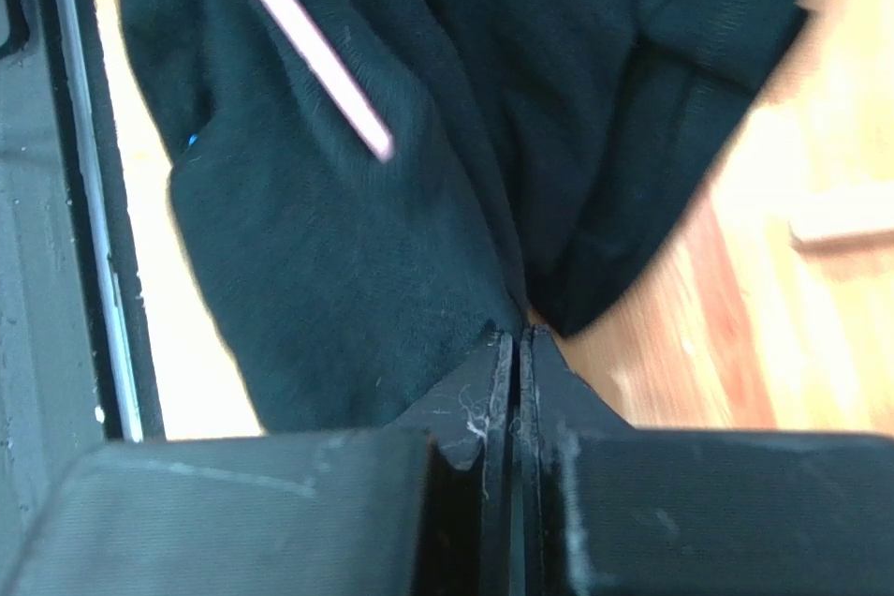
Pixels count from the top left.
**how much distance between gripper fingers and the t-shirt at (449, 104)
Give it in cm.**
7.1 centimeters, roughly.

